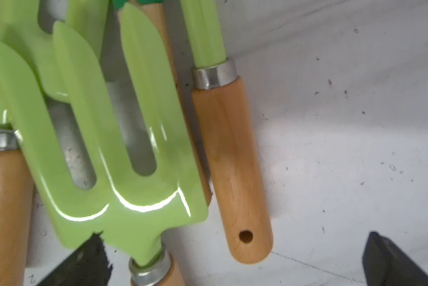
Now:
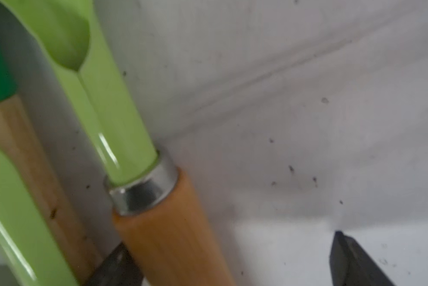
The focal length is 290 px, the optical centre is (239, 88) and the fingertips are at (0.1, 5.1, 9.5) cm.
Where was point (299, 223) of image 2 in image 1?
[333, 128]
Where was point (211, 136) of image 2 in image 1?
[277, 51]
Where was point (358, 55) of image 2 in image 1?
out of view
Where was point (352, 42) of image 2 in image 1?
out of view
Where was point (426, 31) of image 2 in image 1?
out of view
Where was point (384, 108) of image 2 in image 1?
[396, 39]
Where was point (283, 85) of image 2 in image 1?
[329, 17]
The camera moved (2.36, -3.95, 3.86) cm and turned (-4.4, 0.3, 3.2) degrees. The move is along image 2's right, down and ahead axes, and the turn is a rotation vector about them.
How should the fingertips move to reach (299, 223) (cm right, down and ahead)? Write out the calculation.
Match in image 1: (333, 128)
Lens distortion: small
Without the rotation = (333, 128) rotated by (4.4, -0.3, -3.2) degrees = (332, 100)
Shift in y = 100 − 223 = -123 px
Pixels from centre = 100 − 88 = 12 px
Depth = (focal length × move down − pixels from centre × move ahead) / shift = (290 × (-3.95) − 12 × 3.86) / (-123) = (-1145.5 − 46.32) / (-123) = -1191.82 / (-123) = 9.7 cm
Right of the camera ≈ 2.0 cm
Down from the camera ≈ 4.3 cm
From the fingertips = (right, down, depth) − fingertips = (2.0, 4.3, 9.7) − (0.1, 5.1, 9.5) = (1.9, -0.8, 0.2) cm
Would closing now pinch that exact spot? maybe
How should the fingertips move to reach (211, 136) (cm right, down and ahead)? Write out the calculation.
Match in image 1: (277, 51)
Lens distortion: small
Without the rotation = (277, 51) rotated by (4.4, -0.3, -3.2) degrees = (273, 26)
Shift in y = 26 − 136 = -110 px
Pixels from centre = 26 − 88 = -62 px
Depth = (focal length × move down − pixels from centre × move ahead) / shift = (290 × (-3.95) − (-62) × 3.86) / (-110) = (-1145.5 − (-239.32)) / (-110) = -906.18 / (-110) = 8.2 cm
Right of the camera = (x − centre x) × depth / focal length = (211 − 239) × 8.2 / 290 = -0.8 cm
Down from the camera = (y − centre y) × depth / focal length = (136 − 88) × 8.2 / 290 = 1.4 cm
From the fingertips = (right, down, depth) − fingertips = (-0.8, 1.4, 8.2) − (0.1, 5.1, 9.5) = (-0.9, -3.7, -1.3) cm
Would closing now pinch that exact spot? no
